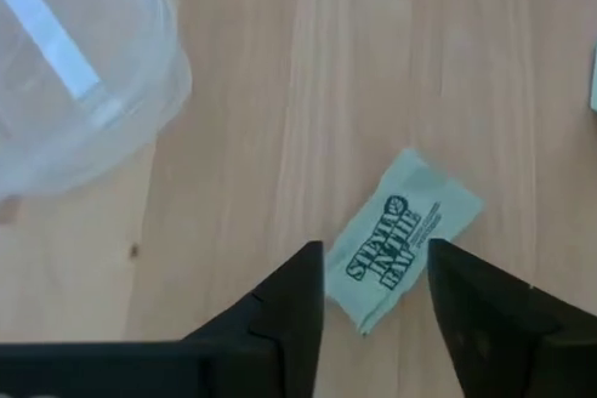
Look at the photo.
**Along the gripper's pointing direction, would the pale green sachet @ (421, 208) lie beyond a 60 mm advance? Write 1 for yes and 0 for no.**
0

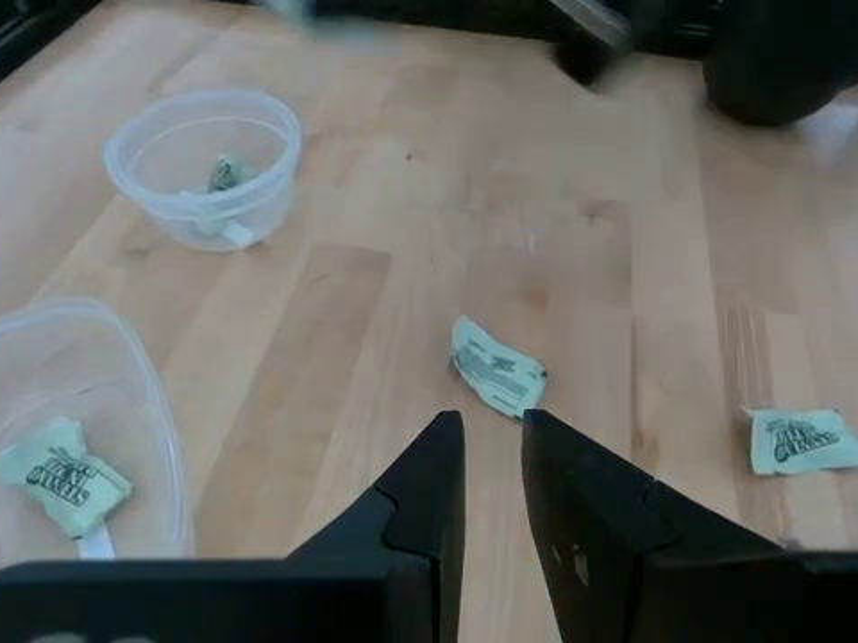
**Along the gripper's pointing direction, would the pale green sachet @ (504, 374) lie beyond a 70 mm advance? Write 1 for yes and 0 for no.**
1

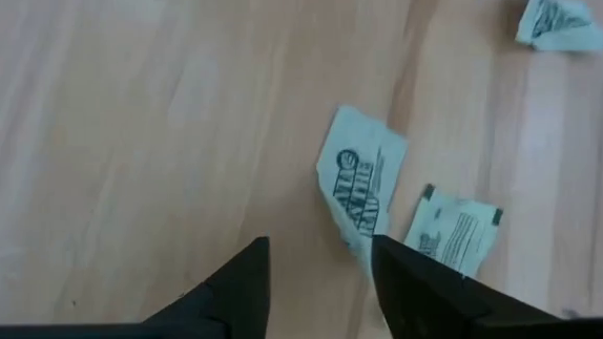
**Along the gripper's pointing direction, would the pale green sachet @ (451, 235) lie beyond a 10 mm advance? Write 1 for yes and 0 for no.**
1

